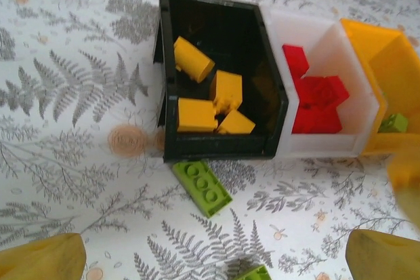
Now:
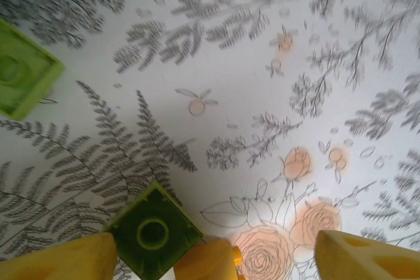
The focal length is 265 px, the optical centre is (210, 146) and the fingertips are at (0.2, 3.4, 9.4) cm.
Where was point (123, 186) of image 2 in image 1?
[238, 264]
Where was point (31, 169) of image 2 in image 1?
[202, 242]
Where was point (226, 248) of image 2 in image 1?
out of view
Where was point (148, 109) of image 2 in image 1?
[256, 230]
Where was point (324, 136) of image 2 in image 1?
[338, 271]
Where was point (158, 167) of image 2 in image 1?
[255, 260]
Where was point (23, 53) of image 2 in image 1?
[218, 192]
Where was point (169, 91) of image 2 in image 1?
[266, 224]
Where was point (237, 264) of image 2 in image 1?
out of view
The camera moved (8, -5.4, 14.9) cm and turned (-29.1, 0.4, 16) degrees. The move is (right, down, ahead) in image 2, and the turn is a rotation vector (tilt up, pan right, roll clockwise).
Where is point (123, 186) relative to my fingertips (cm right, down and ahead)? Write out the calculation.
In image 1: (238, 264)
Lens distortion: small
Corrected for the turn = (238, 264) rotated by (29.1, -0.4, -16) degrees = (245, 113)
Shift in x = 245 - 123 = 122 px
Pixels from centre = 245 - 210 = 35 px
Depth = (focal length · move right - pixels from centre · move ahead) / shift = (265 · 8 - 35 · 14.9) / 122 = (2120 - 521.5) / 122 = 1598.5 / 122 = 13.1 cm
Right of the camera = (x - centre x) · depth / focal length = (123 - 210) · 13.1 / 265 = -4.3 cm
Down from the camera = (y - centre y) · depth / focal length = (186 - 146) · 13.1 / 265 = 2.0 cm
From the fingertips = (right, down, depth) - fingertips = (-4.3, 2.0, 13.1) - (0.2, 3.4, 9.4) = (-4.5, -1.4, 3.7) cm
Between the fingers? no
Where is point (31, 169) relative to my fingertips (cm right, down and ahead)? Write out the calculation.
In image 1: (202, 242)
Lens distortion: small
Corrected for the turn = (202, 242) rotated by (29.1, -0.4, -16) degrees = (208, 104)
Shift in x = 208 - 31 = 177 px
Pixels from centre = 208 - 210 = -2 px
Depth = (focal length · move right - pixels from centre · move ahead) / shift = (265 · 8 - (-2) · 14.9) / 177 = (2120 - (-29.8)) / 177 = 2149.8 / 177 = 12.1 cm
Right of the camera = (x - centre x) · depth / focal length = (31 - 210) · 12.1 / 265 = -8.2 cm
Down from the camera = (y - centre y) · depth / focal length = (169 - 146) · 12.1 / 265 = 1.1 cm
From the fingertips = (right, down, depth) - fingertips = (-8.2, 1.1, 12.1) - (0.2, 3.4, 9.4) = (-8.4, -2.3, 2.7) cm
Between the fingers? no
